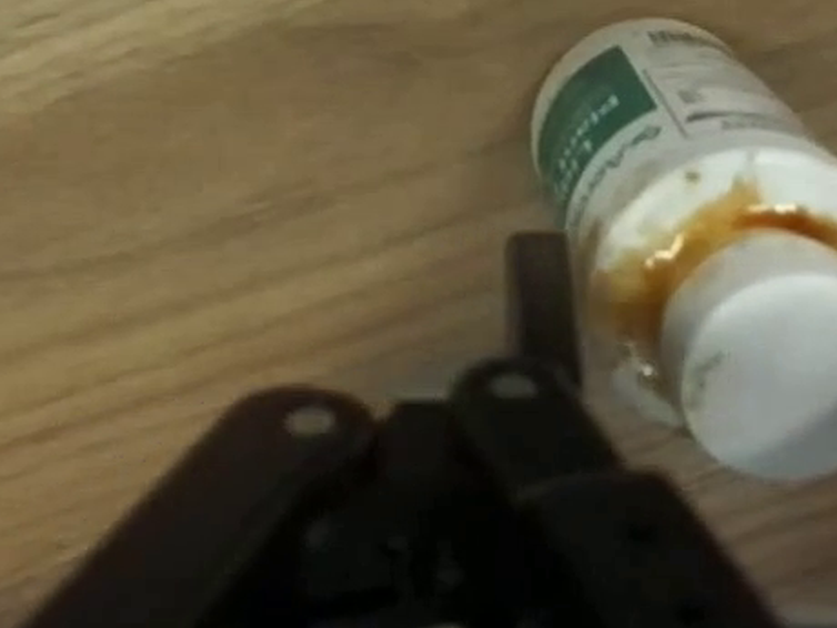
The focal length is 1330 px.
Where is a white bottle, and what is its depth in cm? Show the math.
Location: (734, 239)
Opposite edges: (622, 347), (818, 147)
Apparent size = √((818 - 622)² + (347 - 147)²) = 280 px
Actual size ≈ 3.5 cm
Depth = focal length × actual size / apparent size = 1330 × 3.5 / 280 = 16.6 cm
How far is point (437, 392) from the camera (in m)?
0.254
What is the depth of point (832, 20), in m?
0.238
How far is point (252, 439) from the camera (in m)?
0.115
